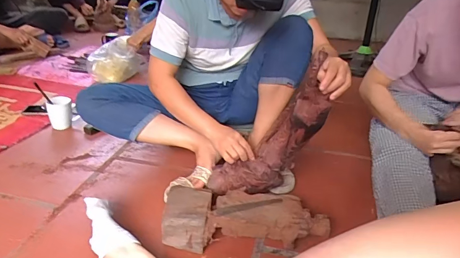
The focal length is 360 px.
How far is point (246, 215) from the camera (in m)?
0.791
